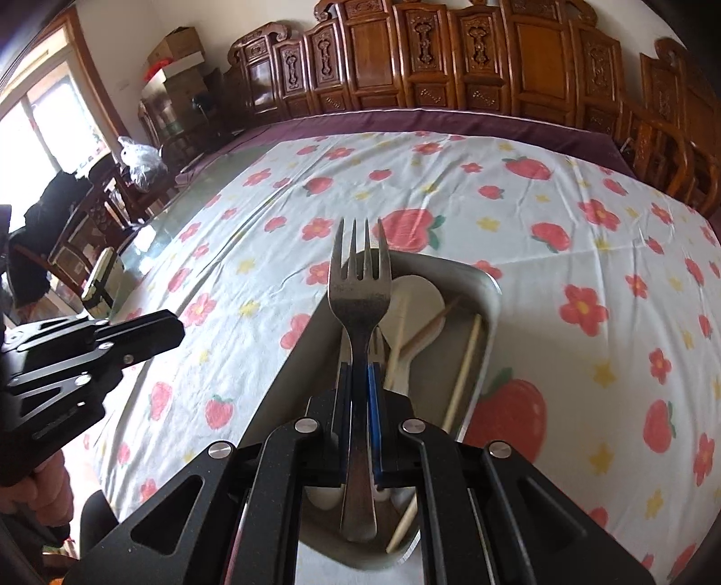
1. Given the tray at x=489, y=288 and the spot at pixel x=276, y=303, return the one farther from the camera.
the spot at pixel x=276, y=303
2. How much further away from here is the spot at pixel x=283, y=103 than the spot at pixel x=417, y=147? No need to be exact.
roughly 762mm
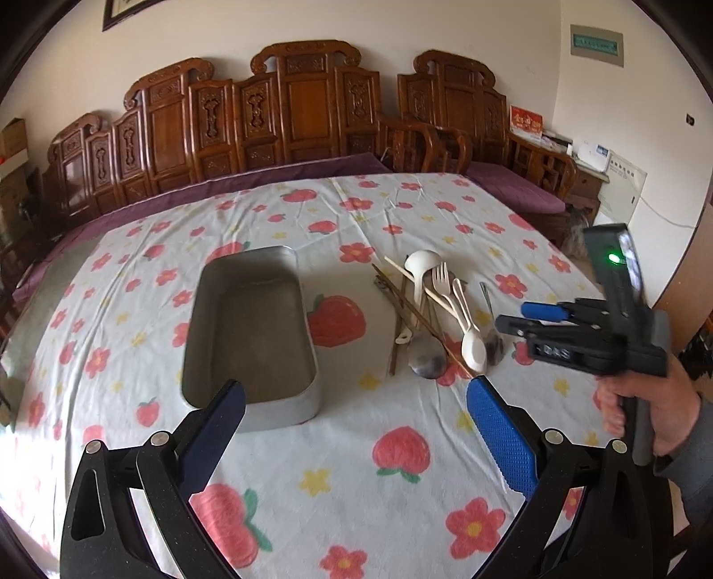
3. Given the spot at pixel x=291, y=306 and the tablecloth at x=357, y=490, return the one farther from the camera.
the spot at pixel x=291, y=306
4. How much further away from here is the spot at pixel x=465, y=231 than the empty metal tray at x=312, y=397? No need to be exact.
roughly 269mm
